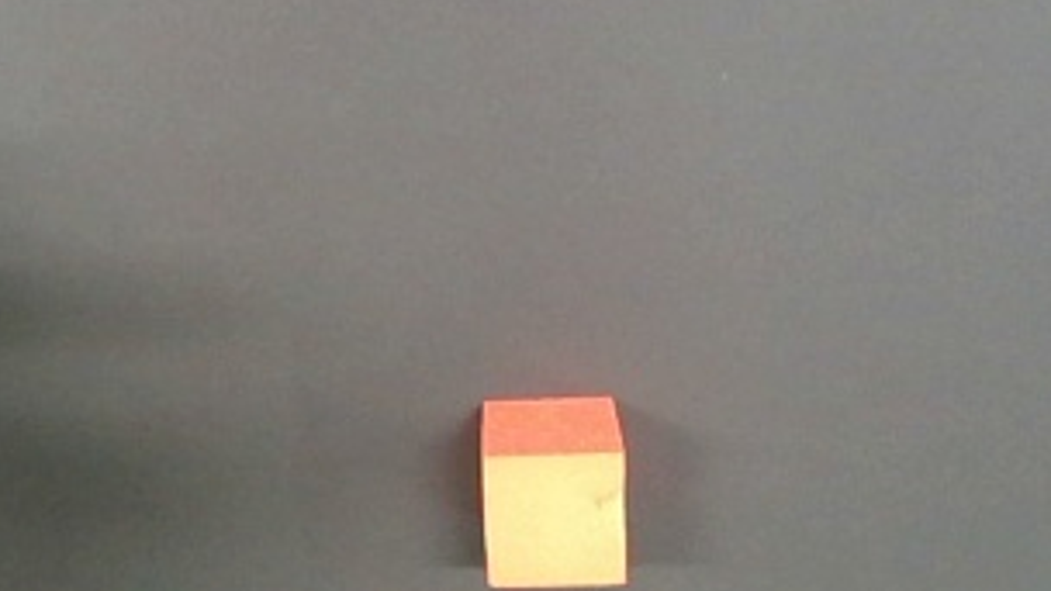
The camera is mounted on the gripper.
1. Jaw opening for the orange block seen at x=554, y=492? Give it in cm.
6.1 centimeters
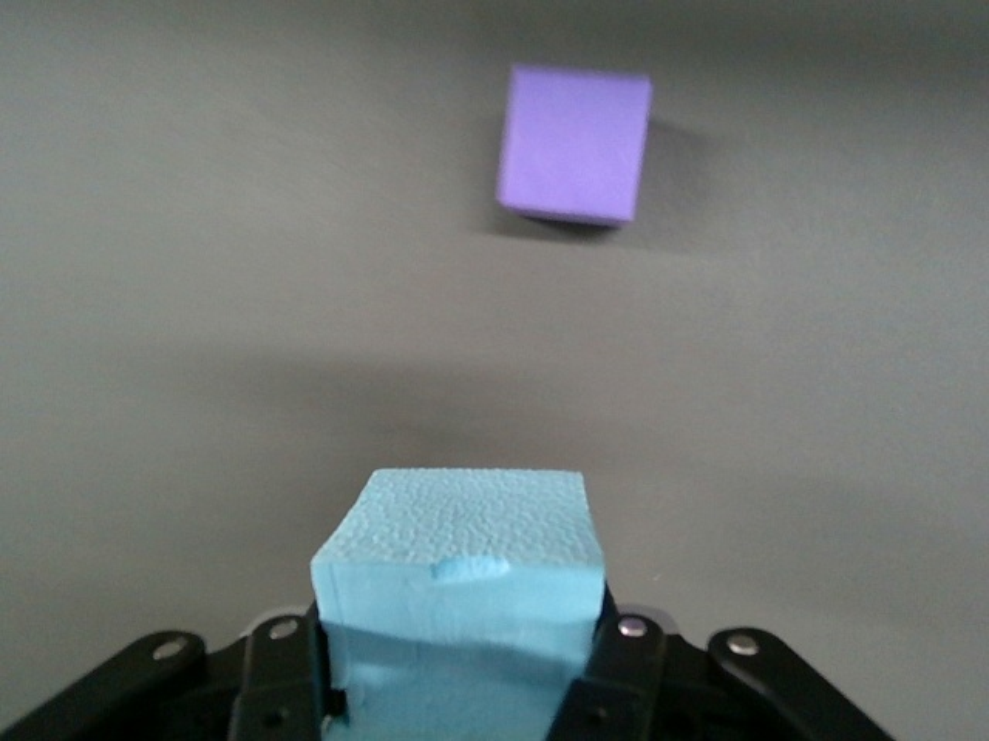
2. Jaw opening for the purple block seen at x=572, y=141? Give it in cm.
6.4 centimeters
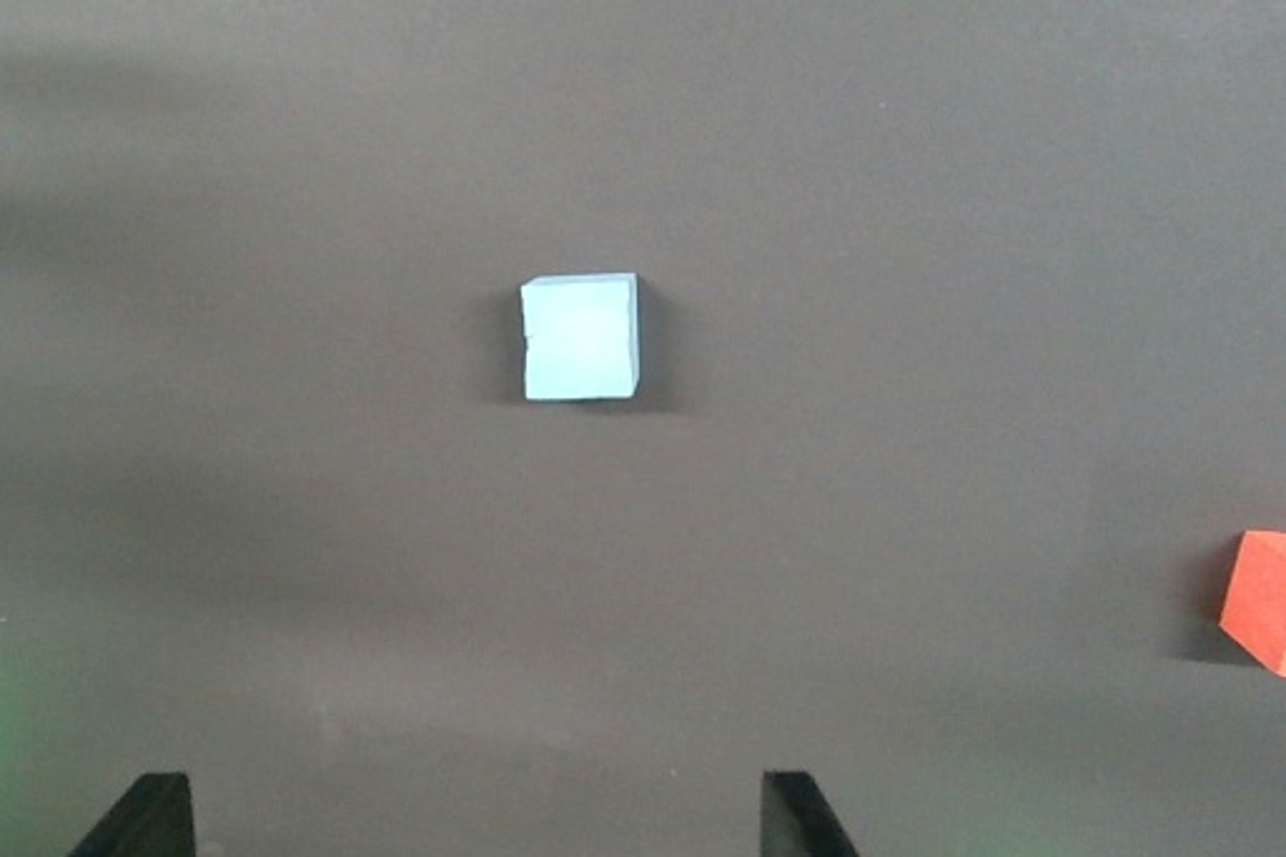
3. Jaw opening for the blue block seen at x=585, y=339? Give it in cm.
6.5 centimeters
